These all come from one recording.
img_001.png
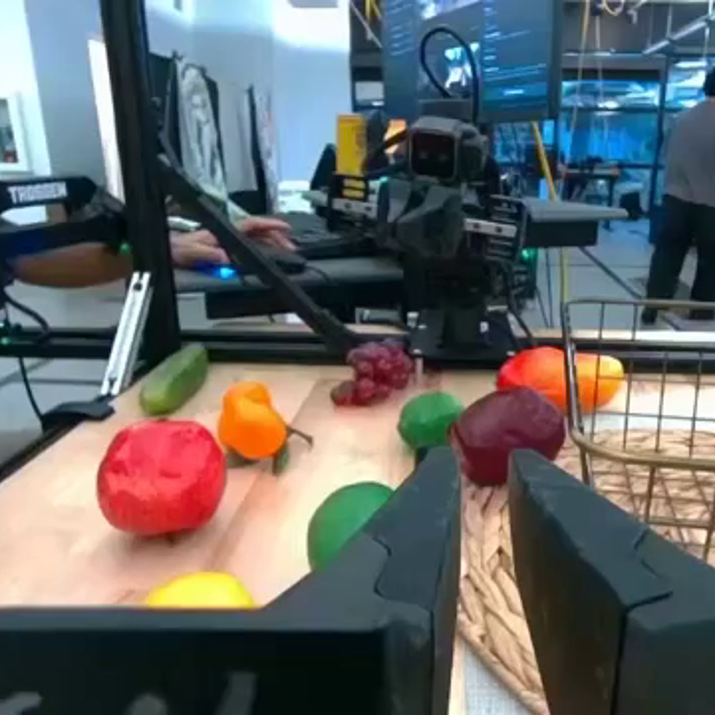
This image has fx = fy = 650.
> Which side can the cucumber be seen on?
Left
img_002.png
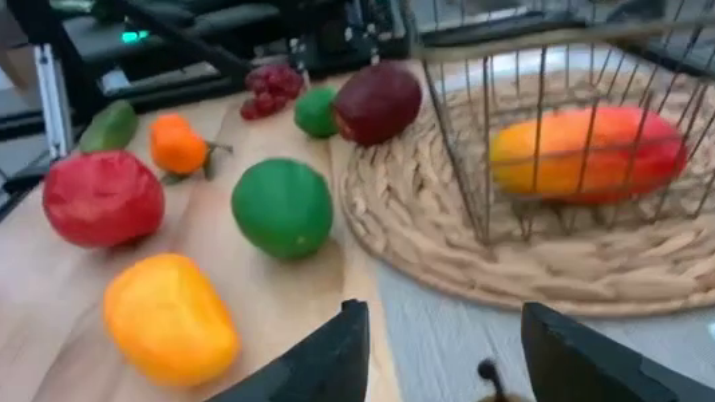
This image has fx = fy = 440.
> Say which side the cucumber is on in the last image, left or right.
Left
